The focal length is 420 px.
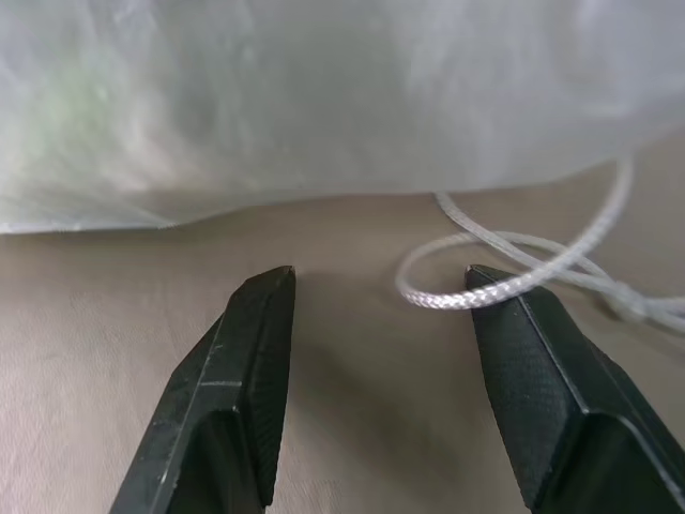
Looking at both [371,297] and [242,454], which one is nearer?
[242,454]

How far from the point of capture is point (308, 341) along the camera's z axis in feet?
0.321

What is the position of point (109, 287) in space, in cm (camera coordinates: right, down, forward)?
(-5.6, 0.7, 10.1)

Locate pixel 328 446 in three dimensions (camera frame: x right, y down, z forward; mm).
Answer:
(-3, 39, 86)

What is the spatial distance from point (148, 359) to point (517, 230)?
0.095m

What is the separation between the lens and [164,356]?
95 millimetres

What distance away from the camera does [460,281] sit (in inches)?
4.01

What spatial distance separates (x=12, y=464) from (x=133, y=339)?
32mm

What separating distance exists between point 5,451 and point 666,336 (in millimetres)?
149

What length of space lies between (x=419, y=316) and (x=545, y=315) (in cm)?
3.5

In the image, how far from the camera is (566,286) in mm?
103

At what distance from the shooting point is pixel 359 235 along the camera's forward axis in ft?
0.358

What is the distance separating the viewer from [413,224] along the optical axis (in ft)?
0.362

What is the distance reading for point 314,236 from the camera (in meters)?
0.107

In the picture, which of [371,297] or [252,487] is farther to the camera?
[371,297]

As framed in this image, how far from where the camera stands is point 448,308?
0.096m

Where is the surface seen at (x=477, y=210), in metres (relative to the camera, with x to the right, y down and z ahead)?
(0.036, -0.013, 0.112)

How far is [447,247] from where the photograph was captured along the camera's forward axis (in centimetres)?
10.7

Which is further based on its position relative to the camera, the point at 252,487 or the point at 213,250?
the point at 213,250

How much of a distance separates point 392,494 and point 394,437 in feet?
0.035

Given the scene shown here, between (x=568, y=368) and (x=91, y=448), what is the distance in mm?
92
